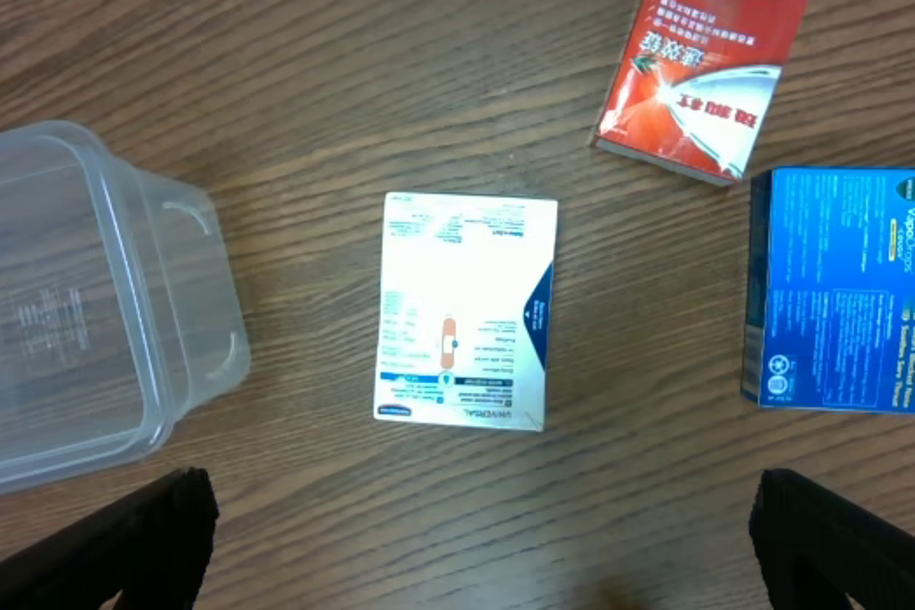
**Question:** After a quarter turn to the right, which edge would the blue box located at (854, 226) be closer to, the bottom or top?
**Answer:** Bottom

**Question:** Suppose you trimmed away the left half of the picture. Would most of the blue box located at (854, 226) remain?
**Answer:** Yes

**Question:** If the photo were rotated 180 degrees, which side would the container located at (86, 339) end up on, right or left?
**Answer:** Right

